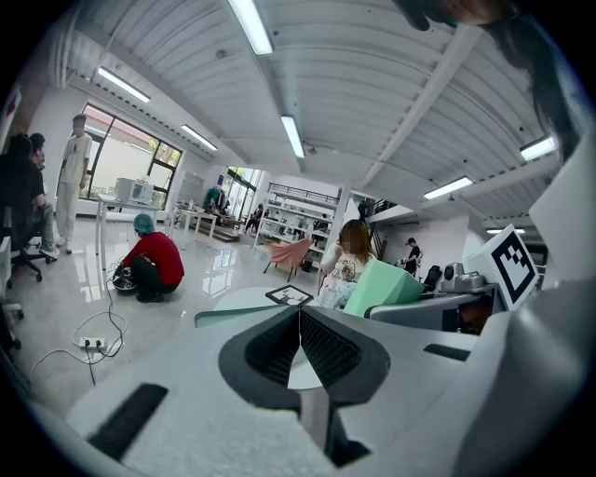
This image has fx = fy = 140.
Query: Find out if the point at column 305, row 277 is farther than 2 meters from the camera
Result: yes
Query: What is the depth value of the cup @ column 386, row 285? Use metres.
Result: 0.11 meters
Query: Could you estimate how far the point at column 342, row 202 is from the camera? Use metres.
Result: 3.80 meters
